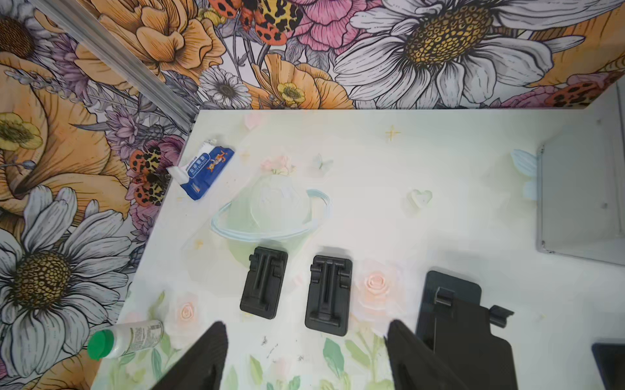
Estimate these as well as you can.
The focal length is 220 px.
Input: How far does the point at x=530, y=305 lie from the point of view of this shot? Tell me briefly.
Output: Around 29.9 centimeters.
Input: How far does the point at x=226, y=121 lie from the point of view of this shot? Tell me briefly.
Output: Around 57.4 centimeters.
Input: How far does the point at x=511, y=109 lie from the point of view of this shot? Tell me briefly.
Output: Around 38.0 centimeters.
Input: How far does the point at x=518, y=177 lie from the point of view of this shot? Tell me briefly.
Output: Around 34.6 centimeters.
